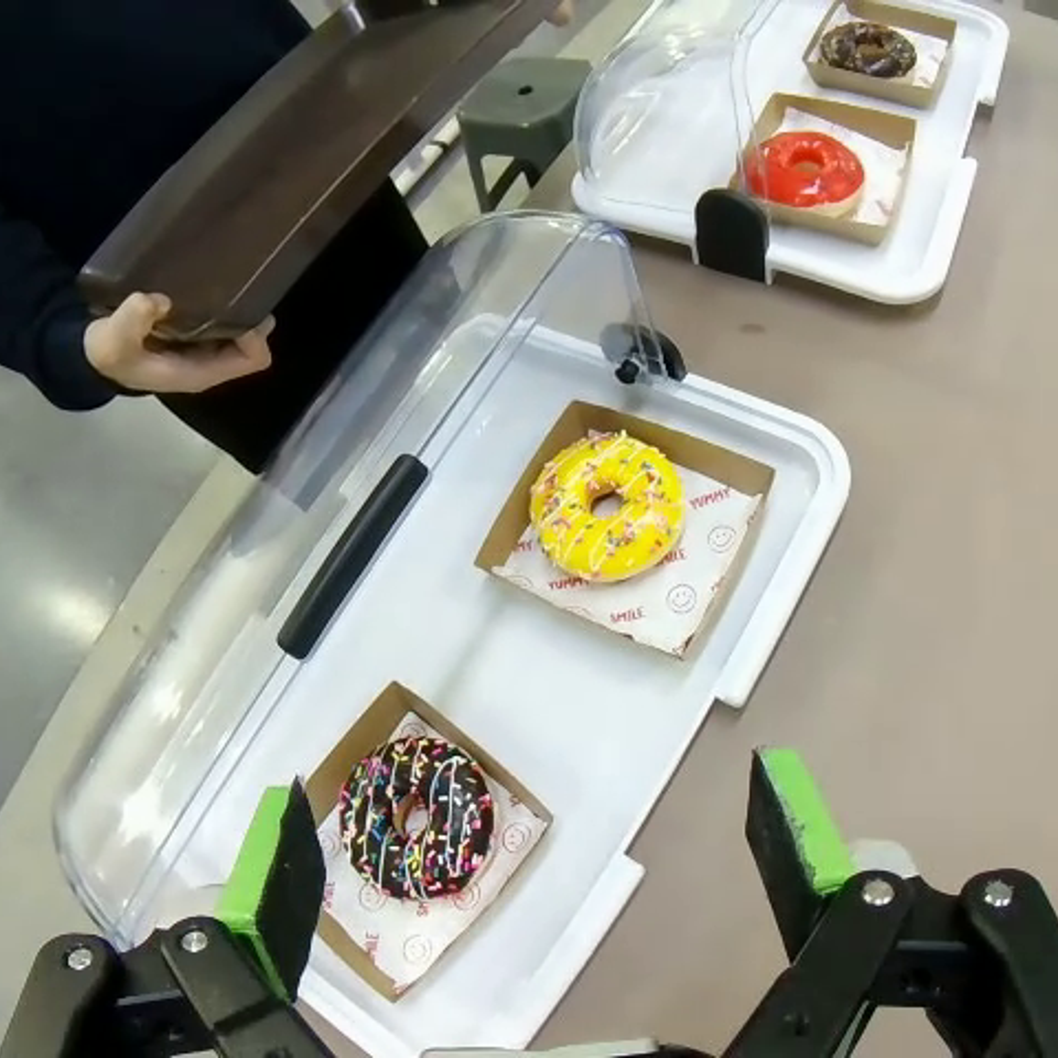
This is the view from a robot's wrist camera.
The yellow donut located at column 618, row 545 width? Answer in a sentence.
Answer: From the image, the width of the yellow donut located at column 618, row 545 is estimated at 9.1 centimeters.
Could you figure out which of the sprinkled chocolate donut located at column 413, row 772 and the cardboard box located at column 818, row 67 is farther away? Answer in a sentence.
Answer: Looking at the sprinkled chocolate donut located at column 413, row 772 and the cardboard box located at column 818, row 67, the one further back is the cardboard box.
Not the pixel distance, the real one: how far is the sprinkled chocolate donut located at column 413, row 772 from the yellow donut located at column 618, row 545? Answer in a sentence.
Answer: Between the sprinkled chocolate donut located at column 413, row 772 and the yellow donut located at column 618, row 545, the distance is 17.2 centimeters.
